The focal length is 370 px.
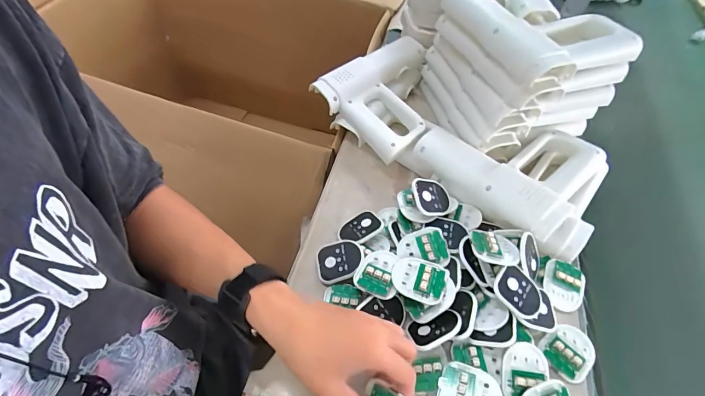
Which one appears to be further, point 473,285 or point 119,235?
point 473,285

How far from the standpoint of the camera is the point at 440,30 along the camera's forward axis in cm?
55.7

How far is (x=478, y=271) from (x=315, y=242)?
7.82 inches

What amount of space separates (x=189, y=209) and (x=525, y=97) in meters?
0.411

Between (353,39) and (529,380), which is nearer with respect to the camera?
(529,380)

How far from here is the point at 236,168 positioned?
587 mm

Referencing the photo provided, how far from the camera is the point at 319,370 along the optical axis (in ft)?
0.988

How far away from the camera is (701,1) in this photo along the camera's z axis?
0.972 meters

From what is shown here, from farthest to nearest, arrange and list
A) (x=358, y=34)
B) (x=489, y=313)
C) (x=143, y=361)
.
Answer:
(x=358, y=34)
(x=489, y=313)
(x=143, y=361)

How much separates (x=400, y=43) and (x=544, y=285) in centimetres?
42.9

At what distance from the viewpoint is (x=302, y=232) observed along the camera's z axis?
1.818ft

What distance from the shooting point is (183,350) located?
35.2 cm

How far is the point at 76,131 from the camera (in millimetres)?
260

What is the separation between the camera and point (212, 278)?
37.2cm

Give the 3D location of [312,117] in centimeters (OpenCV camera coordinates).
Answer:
(-12.9, -25.9, 117.4)

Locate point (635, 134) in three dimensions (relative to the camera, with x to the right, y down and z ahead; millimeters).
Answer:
(725, -163, 938)

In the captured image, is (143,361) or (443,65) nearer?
(143,361)

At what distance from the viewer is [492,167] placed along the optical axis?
47.4cm

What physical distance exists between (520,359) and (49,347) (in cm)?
39.5

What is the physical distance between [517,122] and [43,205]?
0.503 meters

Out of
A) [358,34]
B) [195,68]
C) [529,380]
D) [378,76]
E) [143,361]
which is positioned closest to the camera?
[143,361]

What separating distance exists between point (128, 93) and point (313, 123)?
2.133ft

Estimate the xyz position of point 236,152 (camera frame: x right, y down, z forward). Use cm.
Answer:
(-18.5, -7.2, 58.2)
